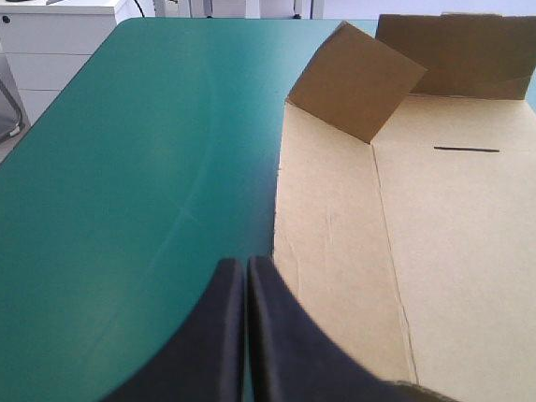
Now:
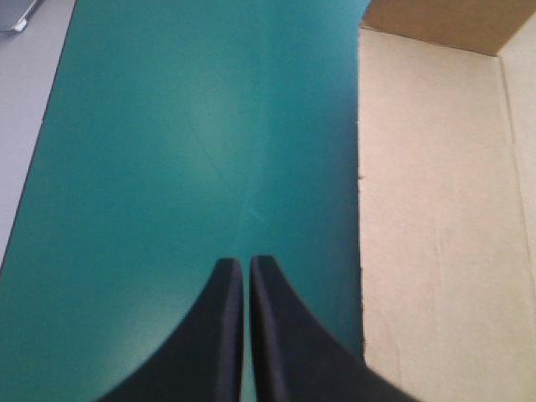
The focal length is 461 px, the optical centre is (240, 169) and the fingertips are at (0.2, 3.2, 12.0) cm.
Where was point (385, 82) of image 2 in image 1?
[299, 130]
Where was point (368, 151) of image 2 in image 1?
[285, 158]
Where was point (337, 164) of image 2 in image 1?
[258, 190]
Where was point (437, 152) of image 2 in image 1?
[330, 174]
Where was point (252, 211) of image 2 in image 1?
[188, 215]
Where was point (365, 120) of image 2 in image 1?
[284, 142]
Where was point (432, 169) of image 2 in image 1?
[326, 180]
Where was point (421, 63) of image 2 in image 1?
[322, 130]
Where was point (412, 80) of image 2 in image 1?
[316, 136]
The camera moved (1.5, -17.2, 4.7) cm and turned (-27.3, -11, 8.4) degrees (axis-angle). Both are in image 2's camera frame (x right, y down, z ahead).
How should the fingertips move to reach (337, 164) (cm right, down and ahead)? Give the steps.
Same point in image 1: (258, 190)
Lens distortion: small
Without the rotation = (258, 190) rotated by (27.3, 11, -8.4) degrees = (342, -56)
Shift in y = -56 − 164 = -220 px
Pixels from centre = -56 − 169 = -225 px
Depth = (focal length × move down − pixels from centre × move ahead) / shift = (461 × (-17.2) − (-225) × 4.7) / (-220) = (-7929.2 − (-1057.5)) / (-220) = -6871.7 / (-220) = 31.2 cm
Right of the camera = (x − centre x) × depth / focal length = (337 − 240) × 31.2 / 461 = 6.6 cm
Down from the camera = (y − centre y) × depth / focal length = (164 − 169) × 31.2 / 461 = -0.3 cm
Offset = (right, down, depth) − fingertips = (6.6, -0.3, 31.2) − (0.2, 3.2, 12.0) = (6.4, -3.5, 19.2) cm
Would closing now pinch that exact spot? no
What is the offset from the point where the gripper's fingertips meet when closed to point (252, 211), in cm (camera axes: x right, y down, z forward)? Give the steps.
Same point in image 1: (188, 215)
Lens distortion: small
Without the rotation = (188, 215) rotated by (27.3, 11, -8.4) degrees = (268, -12)
Shift in y = -12 − 211 = -223 px
Pixels from centre = -12 − 169 = -181 px
Depth = (focal length × move down − pixels from centre × move ahead) / shift = (461 × (-17.2) − (-181) × 4.7) / (-223) = (-7929.2 − (-850.7)) / (-223) = -7078.5 / (-223) = 31.7 cm
Right of the camera = (x − centre x) × depth / focal length = (252 − 240) × 31.7 / 461 = 0.8 cm
Down from the camera = (y − centre y) × depth / focal length = (211 − 169) × 31.7 / 461 = 2.9 cm
Offset = (right, down, depth) − fingertips = (0.8, 2.9, 31.7) − (0.2, 3.2, 12.0) = (0.6, -0.3, 19.7) cm
Would closing now pinch that exact spot? no
